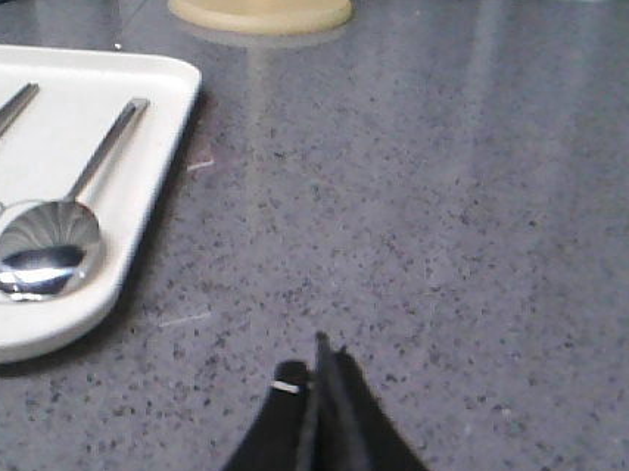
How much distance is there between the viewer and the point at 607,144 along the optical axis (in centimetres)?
39.4

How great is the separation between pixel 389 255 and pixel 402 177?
6.9 centimetres

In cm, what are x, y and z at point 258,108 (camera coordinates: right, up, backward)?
(-3.2, 7.2, -41.0)

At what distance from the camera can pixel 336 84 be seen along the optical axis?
45.0 centimetres

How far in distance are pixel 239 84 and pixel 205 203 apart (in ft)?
0.481

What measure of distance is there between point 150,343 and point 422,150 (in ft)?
0.633

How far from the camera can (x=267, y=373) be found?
229mm

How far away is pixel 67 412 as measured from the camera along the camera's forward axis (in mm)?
210

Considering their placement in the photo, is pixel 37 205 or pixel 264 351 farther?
pixel 37 205

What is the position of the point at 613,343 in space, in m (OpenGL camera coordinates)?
(0.102, -0.037, -0.252)

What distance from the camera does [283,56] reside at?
491mm

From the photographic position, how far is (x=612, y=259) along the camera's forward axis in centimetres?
29.7

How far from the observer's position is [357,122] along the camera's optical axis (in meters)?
0.402

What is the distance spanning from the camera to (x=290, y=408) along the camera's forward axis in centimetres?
9.6

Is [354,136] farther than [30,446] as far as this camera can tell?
Yes

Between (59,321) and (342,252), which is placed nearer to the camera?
(59,321)

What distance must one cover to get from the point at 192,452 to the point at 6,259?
0.107 m

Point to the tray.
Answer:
(114, 265)

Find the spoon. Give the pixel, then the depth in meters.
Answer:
(53,240), 0.265 meters
